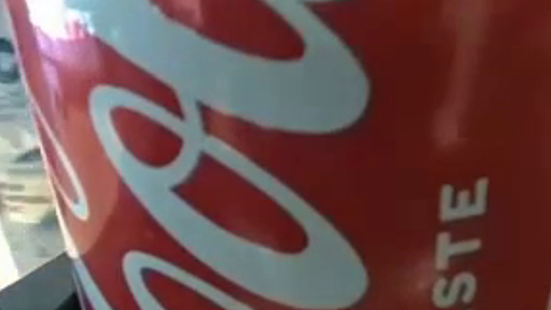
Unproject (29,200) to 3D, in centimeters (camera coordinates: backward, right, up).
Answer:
(-18.8, -7.3, -1.3)

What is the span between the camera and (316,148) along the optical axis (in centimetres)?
4.3

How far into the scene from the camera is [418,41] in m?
0.039

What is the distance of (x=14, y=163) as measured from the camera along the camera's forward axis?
0.182 metres

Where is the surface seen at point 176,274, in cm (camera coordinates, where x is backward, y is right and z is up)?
(-5.2, -0.8, -1.0)

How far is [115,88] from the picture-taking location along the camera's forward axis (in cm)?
4.6

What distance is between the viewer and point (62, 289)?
7.8cm

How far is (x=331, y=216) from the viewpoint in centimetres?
4.5

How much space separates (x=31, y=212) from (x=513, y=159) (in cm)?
17.2

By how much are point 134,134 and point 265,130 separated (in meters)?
0.011

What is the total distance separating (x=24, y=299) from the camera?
0.075 m

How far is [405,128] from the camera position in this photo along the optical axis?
0.137 feet

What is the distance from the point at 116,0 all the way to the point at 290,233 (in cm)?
2.0

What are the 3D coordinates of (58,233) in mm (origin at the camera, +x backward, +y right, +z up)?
(-190, -65, -24)

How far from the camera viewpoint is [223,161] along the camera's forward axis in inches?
1.77

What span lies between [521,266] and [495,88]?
16 millimetres

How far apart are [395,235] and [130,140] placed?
0.021 meters

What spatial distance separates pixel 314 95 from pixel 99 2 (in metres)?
0.016
